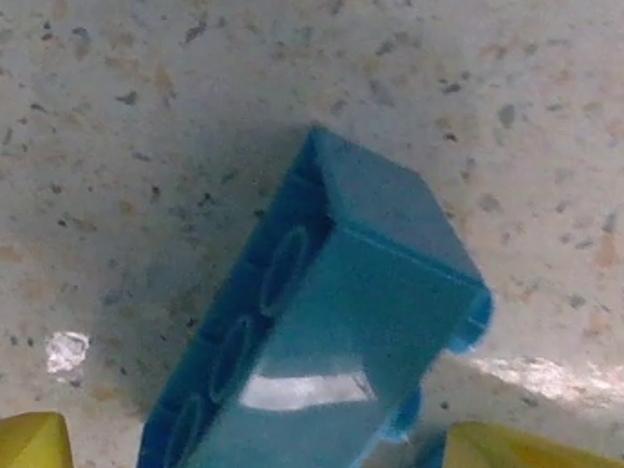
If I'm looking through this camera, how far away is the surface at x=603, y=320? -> 122 mm.
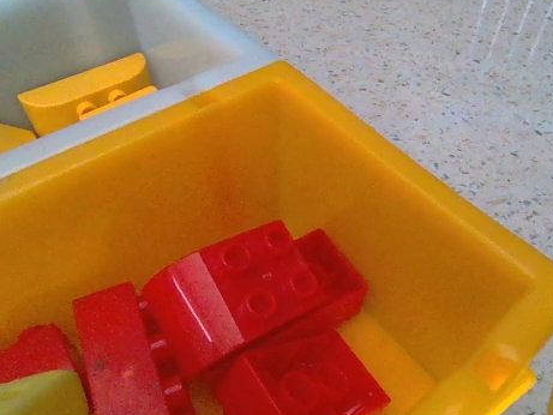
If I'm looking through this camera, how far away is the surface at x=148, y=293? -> 149 mm.
